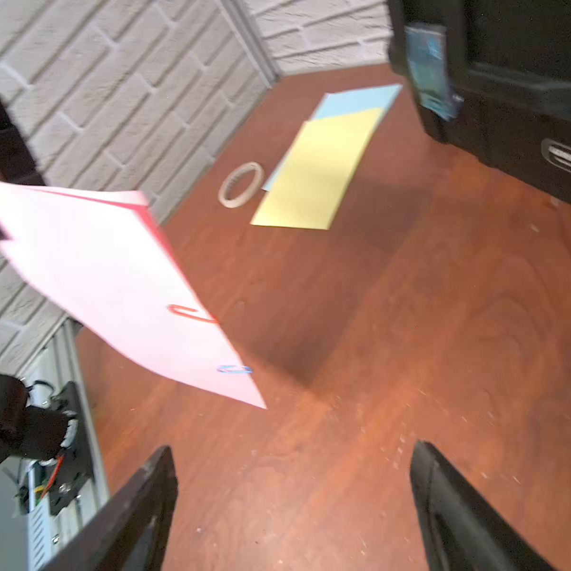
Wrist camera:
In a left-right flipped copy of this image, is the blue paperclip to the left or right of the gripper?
right

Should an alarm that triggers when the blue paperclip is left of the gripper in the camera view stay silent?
no

